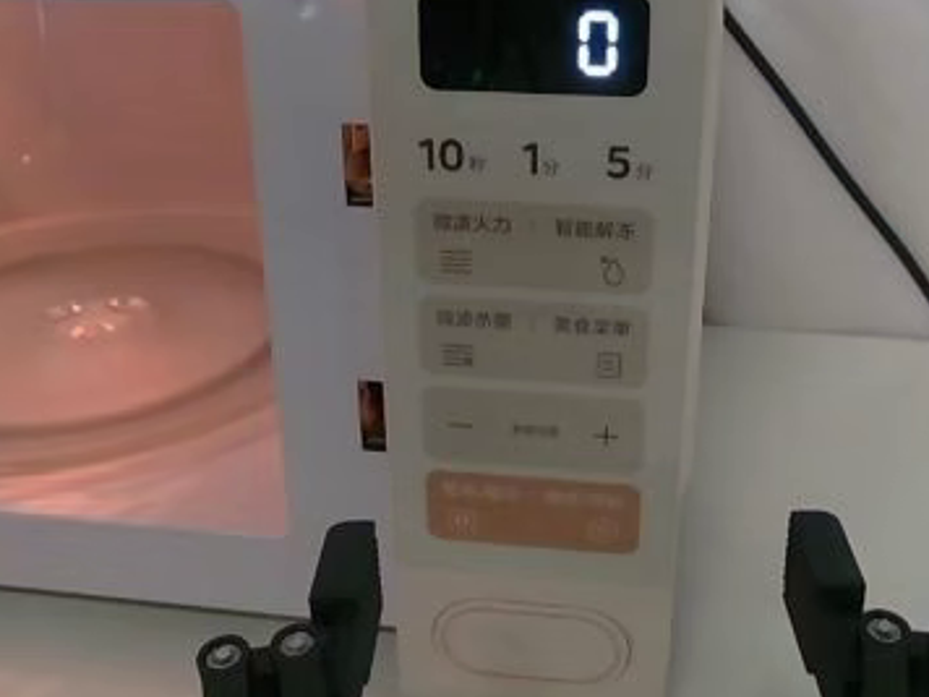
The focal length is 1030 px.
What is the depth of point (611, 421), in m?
0.262
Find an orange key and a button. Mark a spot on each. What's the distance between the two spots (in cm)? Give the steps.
Orange key: pixel (538, 507), depth ≈ 27.4 cm
Button: pixel (538, 648), depth ≈ 29.2 cm
Difference across the image ≈ 4.6 cm
Depth difference = 29.2 - 27.4 = 1.8 cm
Straight-line distance = √(difference across the image² + depth difference²) = √(4.6² + 1.8²) = 4.9 cm
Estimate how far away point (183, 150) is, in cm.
56.6
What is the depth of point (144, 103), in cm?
55.9
